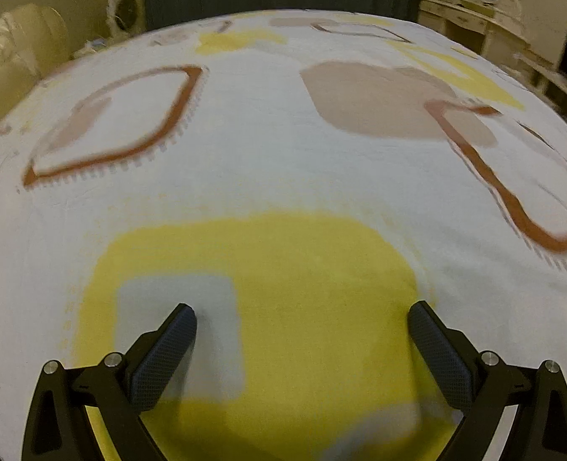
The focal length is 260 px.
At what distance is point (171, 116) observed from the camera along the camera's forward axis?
8.43 inches

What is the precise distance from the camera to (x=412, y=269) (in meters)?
0.113

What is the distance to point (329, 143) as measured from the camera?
0.566 feet

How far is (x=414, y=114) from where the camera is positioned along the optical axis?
0.201 metres

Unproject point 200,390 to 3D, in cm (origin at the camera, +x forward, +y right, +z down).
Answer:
(8.6, -3.5, 6.4)

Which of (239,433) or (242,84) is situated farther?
(242,84)

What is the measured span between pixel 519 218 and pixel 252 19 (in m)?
0.866

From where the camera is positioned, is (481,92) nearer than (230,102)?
No

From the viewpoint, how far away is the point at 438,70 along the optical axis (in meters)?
0.307

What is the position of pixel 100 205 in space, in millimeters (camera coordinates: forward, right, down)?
(150, -131, -18)

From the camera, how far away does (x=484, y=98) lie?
25.2 centimetres

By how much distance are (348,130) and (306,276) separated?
0.124 metres

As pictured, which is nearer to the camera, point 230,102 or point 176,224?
point 176,224

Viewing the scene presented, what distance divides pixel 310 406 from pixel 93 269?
0.134 meters

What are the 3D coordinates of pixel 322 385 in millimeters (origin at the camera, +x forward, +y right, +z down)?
(87, 14, 60)

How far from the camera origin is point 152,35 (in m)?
0.665

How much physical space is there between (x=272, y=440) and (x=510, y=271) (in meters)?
0.150

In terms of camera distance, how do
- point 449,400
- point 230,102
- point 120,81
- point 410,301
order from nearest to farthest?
point 449,400
point 410,301
point 230,102
point 120,81

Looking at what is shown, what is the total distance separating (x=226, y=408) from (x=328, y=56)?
0.401 m

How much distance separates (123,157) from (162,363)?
17.5cm

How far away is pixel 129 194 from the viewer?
0.504 feet

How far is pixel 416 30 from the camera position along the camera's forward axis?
644mm

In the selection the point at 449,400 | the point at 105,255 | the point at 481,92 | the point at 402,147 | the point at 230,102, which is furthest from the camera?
the point at 481,92
